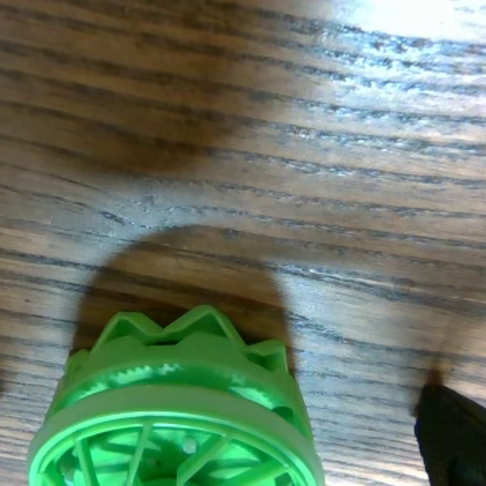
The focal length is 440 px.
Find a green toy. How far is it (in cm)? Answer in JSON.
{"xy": [176, 411], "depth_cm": 6.3}
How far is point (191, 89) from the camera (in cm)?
6.3
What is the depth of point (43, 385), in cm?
9.7
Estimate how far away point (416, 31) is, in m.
0.06
